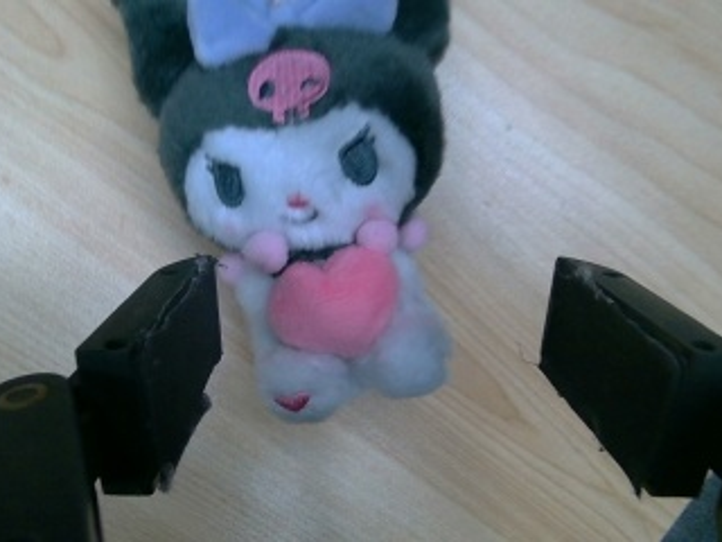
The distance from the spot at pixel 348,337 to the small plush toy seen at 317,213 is 0.030 meters.
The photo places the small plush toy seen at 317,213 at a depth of 0.116 meters.
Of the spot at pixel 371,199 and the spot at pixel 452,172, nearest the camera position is the spot at pixel 371,199.
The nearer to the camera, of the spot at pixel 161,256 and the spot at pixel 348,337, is the spot at pixel 348,337.
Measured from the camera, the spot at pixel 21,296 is 0.144 meters away.
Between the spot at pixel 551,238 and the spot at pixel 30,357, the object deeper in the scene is the spot at pixel 551,238.
